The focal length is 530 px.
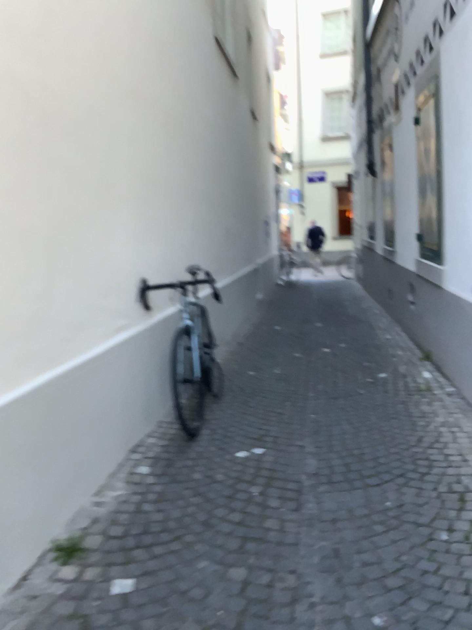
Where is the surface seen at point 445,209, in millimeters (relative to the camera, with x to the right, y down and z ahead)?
(1629, -766, 4090)

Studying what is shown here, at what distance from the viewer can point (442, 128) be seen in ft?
13.0

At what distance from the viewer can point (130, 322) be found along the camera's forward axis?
327 cm

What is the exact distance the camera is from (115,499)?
251cm

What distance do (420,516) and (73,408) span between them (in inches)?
63.7

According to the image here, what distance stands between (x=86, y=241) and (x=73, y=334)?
495 millimetres

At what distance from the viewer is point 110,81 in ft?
9.78

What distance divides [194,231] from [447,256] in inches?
86.7

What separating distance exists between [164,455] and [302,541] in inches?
42.9

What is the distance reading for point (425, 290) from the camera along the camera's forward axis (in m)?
4.73

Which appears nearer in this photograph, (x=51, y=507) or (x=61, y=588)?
(x=61, y=588)

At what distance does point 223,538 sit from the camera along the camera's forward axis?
87.2 inches

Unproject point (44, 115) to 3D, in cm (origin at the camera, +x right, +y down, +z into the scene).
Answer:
(-82, -83, 226)

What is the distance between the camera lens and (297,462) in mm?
2938

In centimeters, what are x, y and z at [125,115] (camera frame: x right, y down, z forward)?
(-67, -117, 322)

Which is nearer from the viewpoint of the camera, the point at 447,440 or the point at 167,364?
the point at 447,440

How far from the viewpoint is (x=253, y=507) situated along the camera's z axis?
2.47m

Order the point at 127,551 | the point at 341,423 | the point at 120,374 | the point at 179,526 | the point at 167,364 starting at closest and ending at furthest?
the point at 127,551 → the point at 179,526 → the point at 120,374 → the point at 341,423 → the point at 167,364

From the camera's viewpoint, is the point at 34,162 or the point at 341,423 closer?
the point at 34,162

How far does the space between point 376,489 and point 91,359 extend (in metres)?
1.54

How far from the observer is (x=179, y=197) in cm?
445

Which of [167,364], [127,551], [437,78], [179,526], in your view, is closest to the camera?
[127,551]

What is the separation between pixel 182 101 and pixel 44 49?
2.39m
